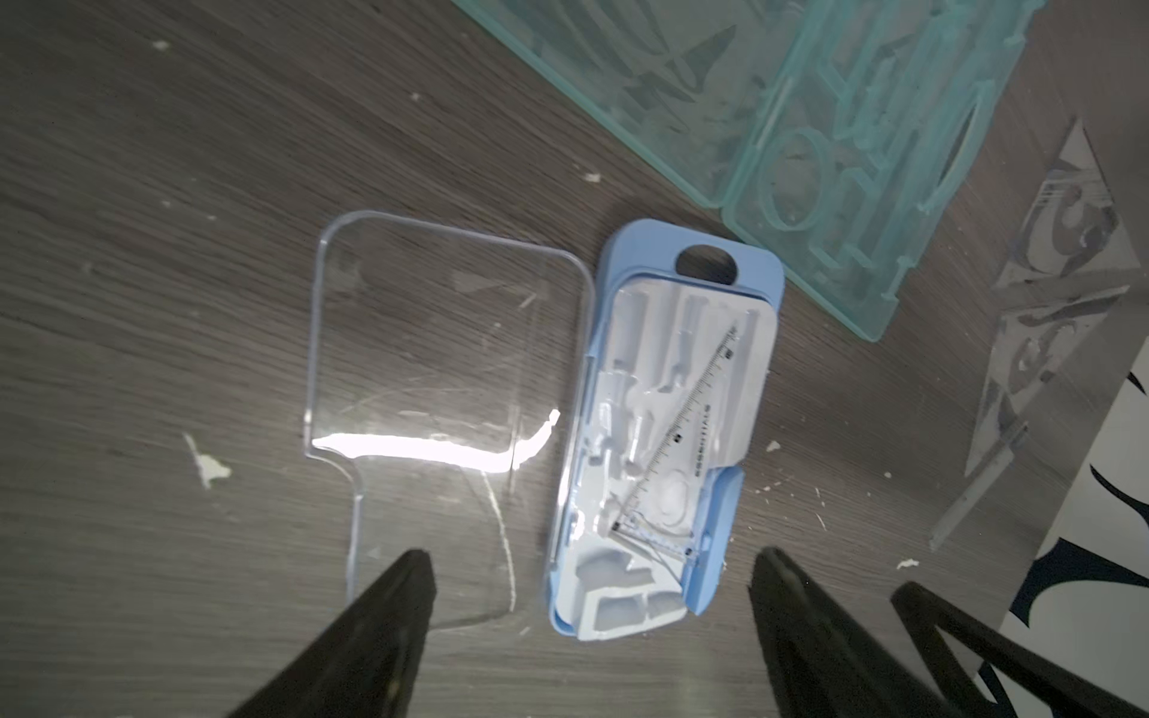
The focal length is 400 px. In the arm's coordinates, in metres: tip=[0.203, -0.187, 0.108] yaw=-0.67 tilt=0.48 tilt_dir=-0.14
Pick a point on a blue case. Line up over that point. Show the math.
Blue case: pixel (733, 497)
Going straight down, the gripper lands at: (492, 422)
Gap right in the picture ≈ 0.126 m
Gap up in the picture ≈ -0.054 m
Picture right, in the arm's axes = (cos(yaw), sin(yaw)) = (cos(-0.67), sin(-0.67)) = (0.784, -0.621)
Picture up, in the arm's axes = (-sin(yaw), cos(yaw)) = (0.621, 0.784)
Move = gap right * picture right + gap up * picture up = 0.126 * (0.784, -0.621) + (-0.054) * (0.621, 0.784) = (0.065, -0.121) m
Goal = tip + move = (0.203, -0.187) + (0.065, -0.121) = (0.268, -0.308) m
Length of the move = sqrt(0.065^2 + (-0.121)^2) = 0.137 m
Lined up before the move (within 0.02 m)? 0.137 >= 0.02, so no
